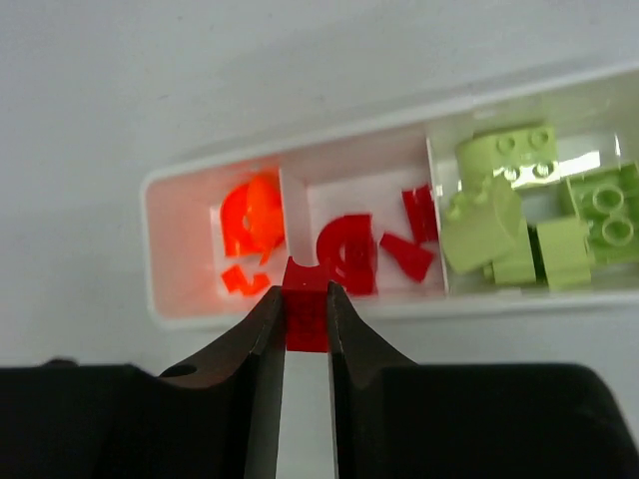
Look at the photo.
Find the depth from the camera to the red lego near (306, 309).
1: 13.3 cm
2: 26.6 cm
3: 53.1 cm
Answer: 1
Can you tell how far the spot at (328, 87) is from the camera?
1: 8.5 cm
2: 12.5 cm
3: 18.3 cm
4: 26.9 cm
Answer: 4
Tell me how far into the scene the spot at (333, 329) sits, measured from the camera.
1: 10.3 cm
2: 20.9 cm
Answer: 1
